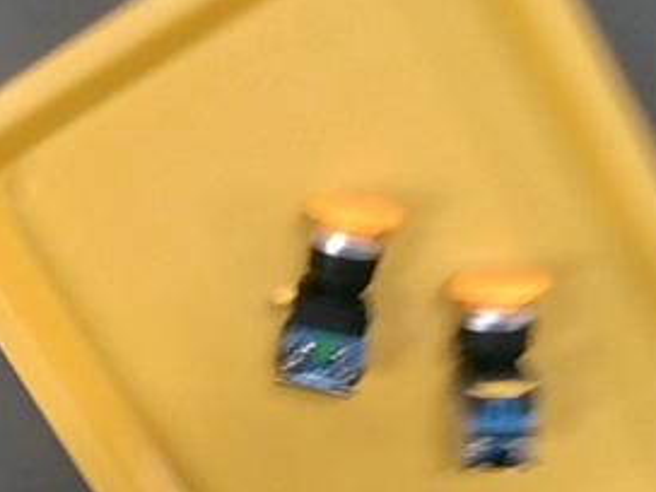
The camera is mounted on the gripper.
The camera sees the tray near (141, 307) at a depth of 41.3 cm.
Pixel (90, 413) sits 40.3 cm from the camera.
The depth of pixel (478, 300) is 40.2 cm.
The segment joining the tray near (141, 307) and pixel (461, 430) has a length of 15.3 cm.
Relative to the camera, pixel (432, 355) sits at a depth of 41.9 cm.
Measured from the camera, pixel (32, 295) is 40.3 cm away.
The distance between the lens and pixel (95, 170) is 40.4 cm.
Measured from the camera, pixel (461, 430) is 42.2 cm away.
